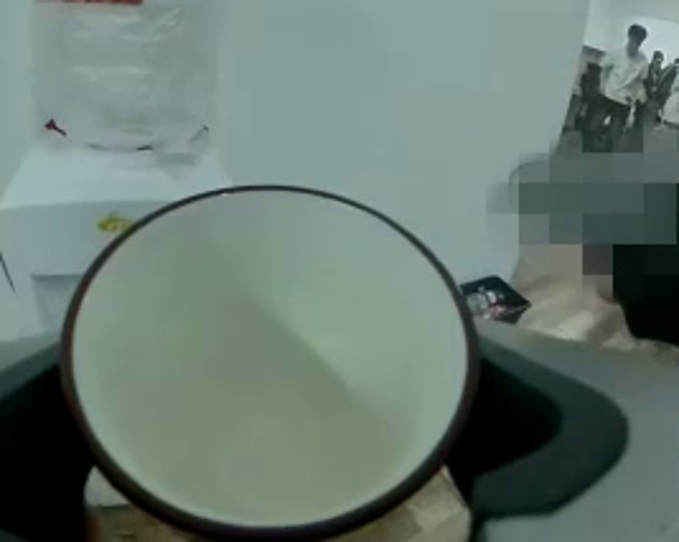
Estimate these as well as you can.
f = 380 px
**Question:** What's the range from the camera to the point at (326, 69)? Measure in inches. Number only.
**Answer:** 27.5

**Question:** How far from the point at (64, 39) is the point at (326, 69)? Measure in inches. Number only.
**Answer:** 20.6

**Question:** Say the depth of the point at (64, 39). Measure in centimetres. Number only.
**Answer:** 28.9

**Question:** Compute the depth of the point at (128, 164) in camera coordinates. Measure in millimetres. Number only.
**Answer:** 448

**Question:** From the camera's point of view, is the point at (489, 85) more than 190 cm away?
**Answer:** no

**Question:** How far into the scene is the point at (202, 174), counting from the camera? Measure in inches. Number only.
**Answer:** 19.3

